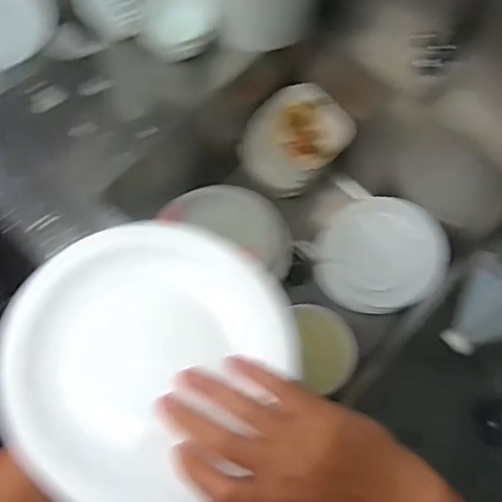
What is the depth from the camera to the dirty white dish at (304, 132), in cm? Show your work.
Opposite edges: (331, 97), (252, 179)
Physical size parallel to the image plane: about 22.7 cm
Size in pixels = sqrt((331 - 252)^2 + (179 - 97)^2) = 114 px
Focal length: about 510 px
Depth = focal length * physical size / size in pixels = 510 * 22.7 / 114 = 101.6 cm
